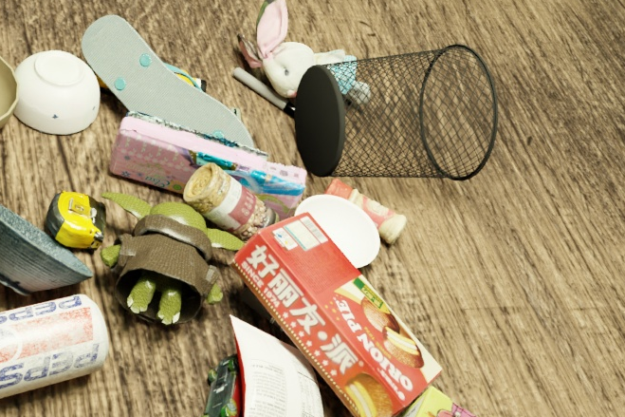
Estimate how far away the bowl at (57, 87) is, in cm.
107.5
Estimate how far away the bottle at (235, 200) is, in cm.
101.1
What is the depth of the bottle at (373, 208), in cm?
111.1
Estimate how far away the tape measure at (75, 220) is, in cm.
96.7
